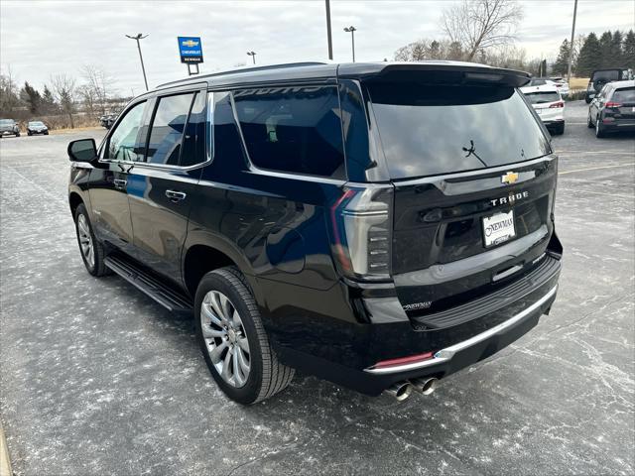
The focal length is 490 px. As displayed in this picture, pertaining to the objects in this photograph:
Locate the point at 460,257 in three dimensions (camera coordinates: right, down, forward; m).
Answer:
(0.66, 0.09, 2.25)

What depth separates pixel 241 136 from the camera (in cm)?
260

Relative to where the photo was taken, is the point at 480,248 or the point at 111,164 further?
the point at 111,164

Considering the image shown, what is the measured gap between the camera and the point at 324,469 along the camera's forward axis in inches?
91.7

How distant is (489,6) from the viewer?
43.7 meters

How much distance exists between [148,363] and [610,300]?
145 inches

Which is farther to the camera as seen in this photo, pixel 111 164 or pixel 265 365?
pixel 111 164

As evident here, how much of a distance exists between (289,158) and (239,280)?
0.75 m

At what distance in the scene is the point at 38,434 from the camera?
8.65ft

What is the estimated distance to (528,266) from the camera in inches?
106

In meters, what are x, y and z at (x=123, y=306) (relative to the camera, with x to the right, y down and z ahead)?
(-1.74, 0.62, 4.36)

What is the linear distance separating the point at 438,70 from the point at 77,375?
291cm

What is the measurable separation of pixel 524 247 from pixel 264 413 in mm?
1714

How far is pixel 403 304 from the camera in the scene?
6.79ft

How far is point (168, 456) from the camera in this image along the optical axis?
2445 millimetres

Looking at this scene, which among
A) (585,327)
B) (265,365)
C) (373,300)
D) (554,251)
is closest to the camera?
(373,300)

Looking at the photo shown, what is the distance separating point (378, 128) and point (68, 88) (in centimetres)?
6985

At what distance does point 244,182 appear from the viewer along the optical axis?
2.50 m

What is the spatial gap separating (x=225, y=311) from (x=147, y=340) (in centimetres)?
127

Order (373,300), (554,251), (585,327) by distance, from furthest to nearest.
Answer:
(585,327) > (554,251) > (373,300)

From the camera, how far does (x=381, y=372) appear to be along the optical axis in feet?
6.83

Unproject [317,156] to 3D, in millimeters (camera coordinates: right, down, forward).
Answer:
(2, -367, 2174)

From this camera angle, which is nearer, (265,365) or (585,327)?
(265,365)
